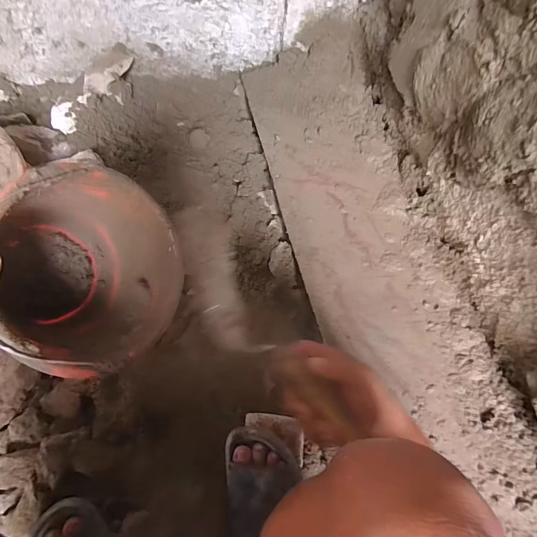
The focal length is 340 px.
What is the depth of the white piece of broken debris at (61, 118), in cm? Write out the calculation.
Opposite edges: (65, 101), (65, 134)
Actual size ≈ 7.4 cm
Size in pixels = 134 - 101 = 33 px
Distance = focal length * actual size / size in pixels = 340 * 7.4 / 33 = 76.2 cm
